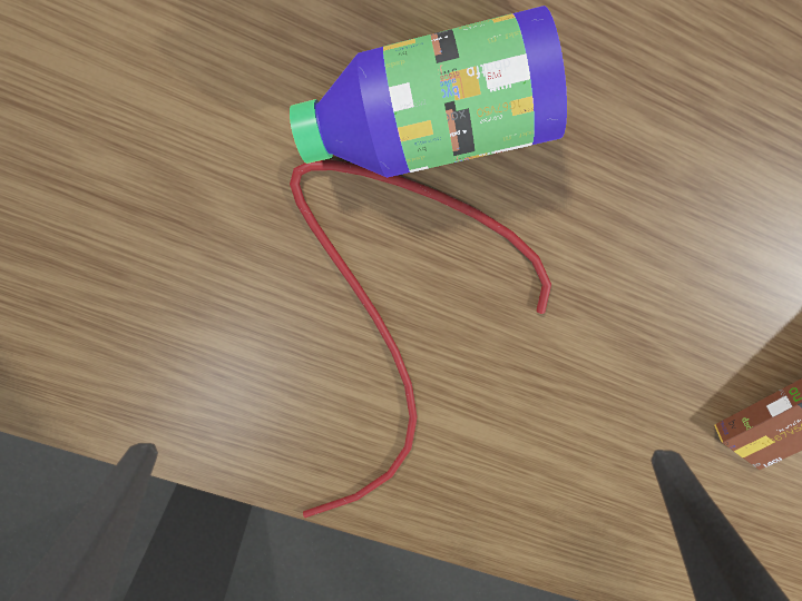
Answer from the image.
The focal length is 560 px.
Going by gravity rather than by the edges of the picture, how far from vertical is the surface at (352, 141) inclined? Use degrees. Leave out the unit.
53
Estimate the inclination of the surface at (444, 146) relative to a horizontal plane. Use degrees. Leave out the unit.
31
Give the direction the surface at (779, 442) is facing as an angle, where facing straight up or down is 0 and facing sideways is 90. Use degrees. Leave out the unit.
9
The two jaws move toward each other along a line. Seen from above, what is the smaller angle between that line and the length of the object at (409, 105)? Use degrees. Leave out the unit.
13
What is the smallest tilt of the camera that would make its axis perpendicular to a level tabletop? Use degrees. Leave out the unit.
30
